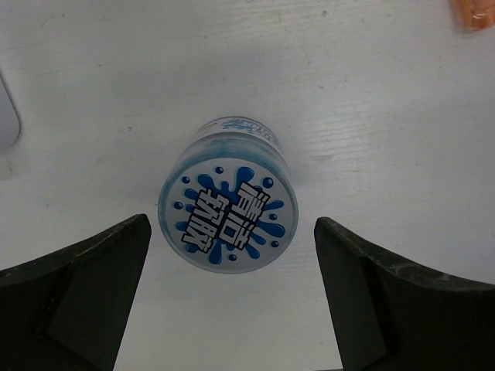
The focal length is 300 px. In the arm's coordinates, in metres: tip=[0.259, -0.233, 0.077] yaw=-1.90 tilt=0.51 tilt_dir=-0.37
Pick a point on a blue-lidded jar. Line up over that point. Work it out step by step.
Blue-lidded jar: at (227, 204)
Where the gripper would land: (230, 222)
Error right in the image ≈ -0.001 m
Error up in the image ≈ 0.015 m
Image right, in the arm's axes = (cos(yaw), sin(yaw)) = (cos(-1.90), sin(-1.90)) = (-0.323, -0.946)
Image up, in the arm's axes = (-sin(yaw), cos(yaw)) = (0.946, -0.323)
Move = error right × image right + error up × image up = -0.001 × (-0.323, -0.946) + 0.015 × (0.946, -0.323) = (0.015, -0.004) m
New position = tip + move = (0.259, -0.233) + (0.015, -0.004) = (0.274, -0.237) m
Length of the move = √(0.015² + (-0.004)²) = 0.016 m
Already lined up (within 0.02 m)? 0.016 < 0.02, so yes
